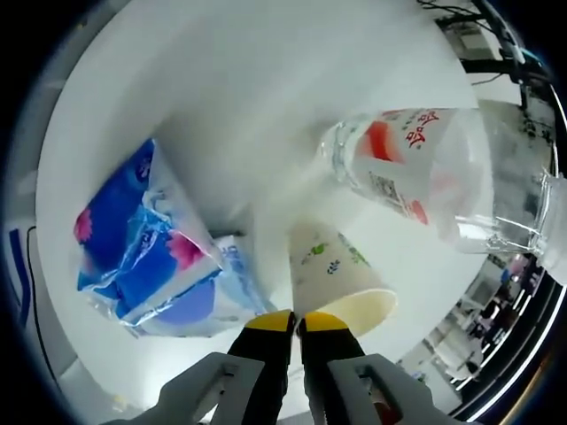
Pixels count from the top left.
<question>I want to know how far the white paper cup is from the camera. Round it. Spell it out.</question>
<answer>Ten centimetres</answer>
